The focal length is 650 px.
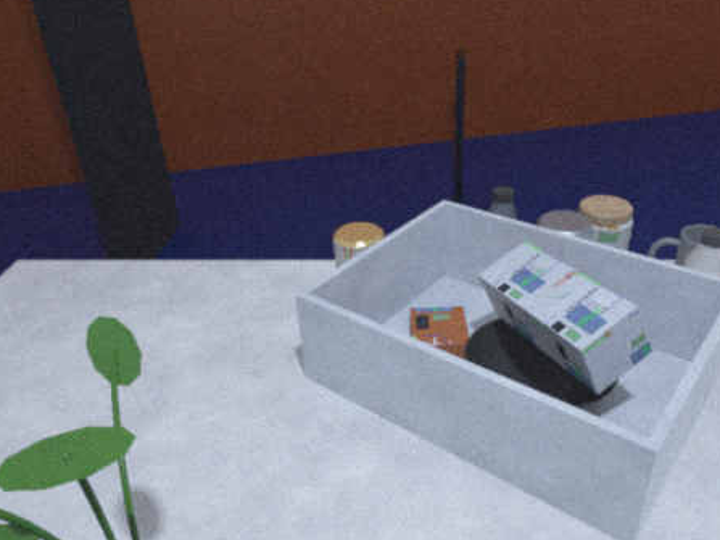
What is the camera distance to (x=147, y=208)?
8.324 ft

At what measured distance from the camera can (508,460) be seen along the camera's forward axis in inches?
24.15

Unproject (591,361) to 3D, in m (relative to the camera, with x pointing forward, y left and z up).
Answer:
(0.609, -0.224, -0.089)

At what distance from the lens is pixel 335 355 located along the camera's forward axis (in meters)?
0.725

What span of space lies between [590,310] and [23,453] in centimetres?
50.4

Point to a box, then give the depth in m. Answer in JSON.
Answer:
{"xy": [440, 328], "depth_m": 0.809}

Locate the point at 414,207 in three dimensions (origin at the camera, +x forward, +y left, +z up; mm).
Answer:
(2896, -251, 280)

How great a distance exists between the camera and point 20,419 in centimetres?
75.6

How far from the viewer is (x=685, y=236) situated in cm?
87.3

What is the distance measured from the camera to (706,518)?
57.7cm

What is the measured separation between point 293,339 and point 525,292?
32.0 cm

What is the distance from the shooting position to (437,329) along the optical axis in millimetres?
807

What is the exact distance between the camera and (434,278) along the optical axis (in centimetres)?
94.1

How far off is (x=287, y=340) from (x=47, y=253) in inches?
86.45
